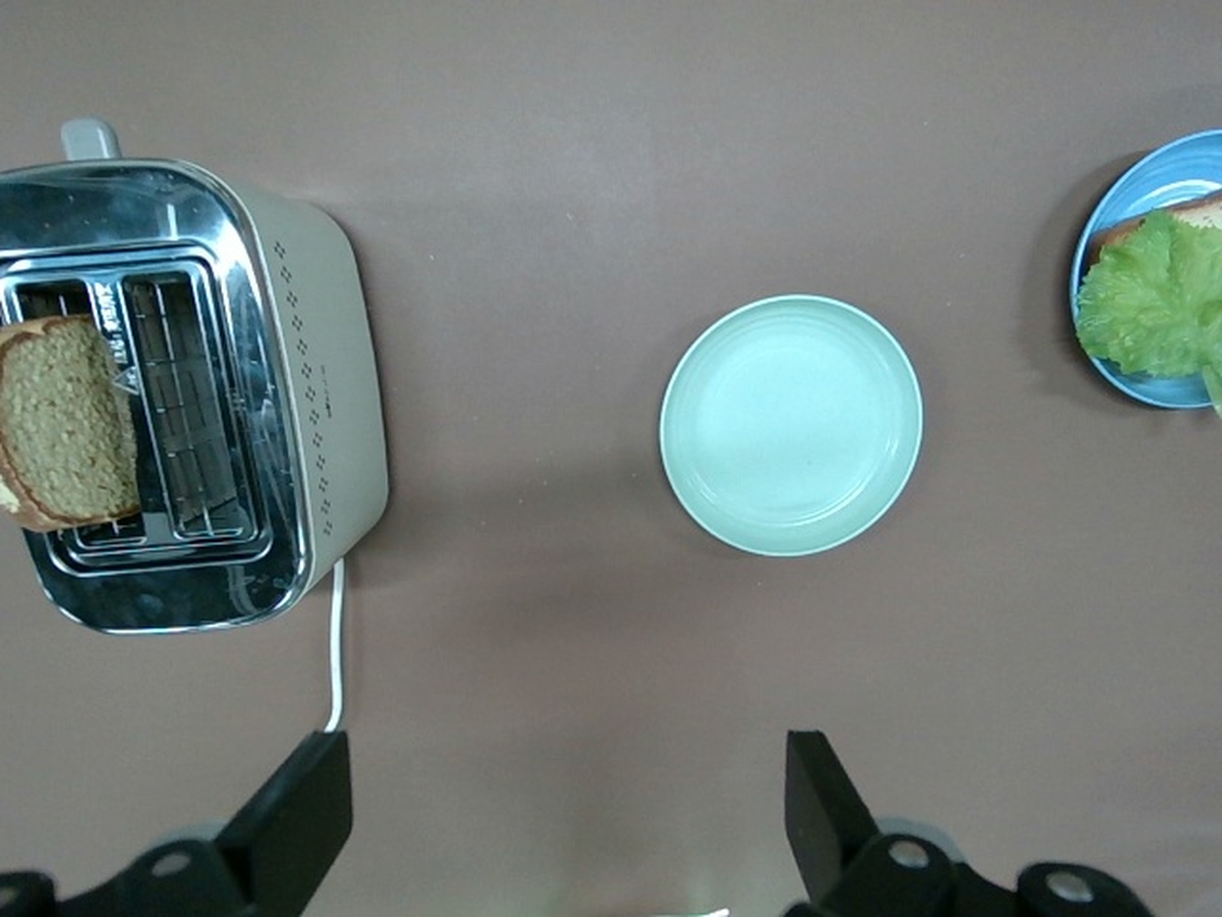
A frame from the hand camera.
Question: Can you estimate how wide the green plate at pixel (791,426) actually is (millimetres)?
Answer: About 201mm.

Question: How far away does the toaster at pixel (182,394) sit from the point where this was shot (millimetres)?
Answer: About 399mm.

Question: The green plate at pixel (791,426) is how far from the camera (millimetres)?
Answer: About 573mm.

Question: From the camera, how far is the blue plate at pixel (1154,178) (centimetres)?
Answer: About 54cm.

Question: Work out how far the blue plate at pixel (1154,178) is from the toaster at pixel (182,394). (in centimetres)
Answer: About 67cm.

